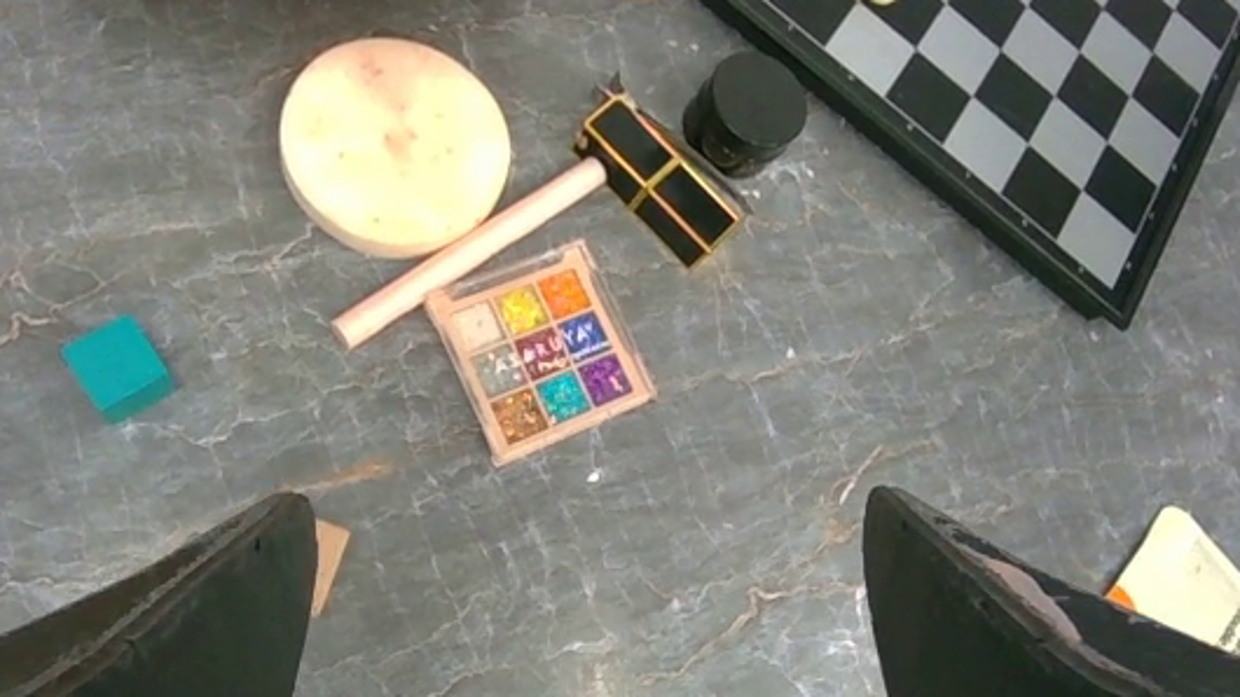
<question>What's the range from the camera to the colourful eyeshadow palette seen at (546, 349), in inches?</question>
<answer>That's 15.5 inches.</answer>
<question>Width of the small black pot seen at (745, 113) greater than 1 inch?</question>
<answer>Yes.</answer>
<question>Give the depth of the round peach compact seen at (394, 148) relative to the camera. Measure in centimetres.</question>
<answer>Looks like 39.1 centimetres.</answer>
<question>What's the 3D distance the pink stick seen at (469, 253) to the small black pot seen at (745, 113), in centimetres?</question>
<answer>They're about 13.2 centimetres apart.</answer>
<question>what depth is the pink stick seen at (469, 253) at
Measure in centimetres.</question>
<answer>I'd say 39.2 centimetres.</answer>
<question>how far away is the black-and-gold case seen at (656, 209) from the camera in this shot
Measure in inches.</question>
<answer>The depth is 16.4 inches.</answer>
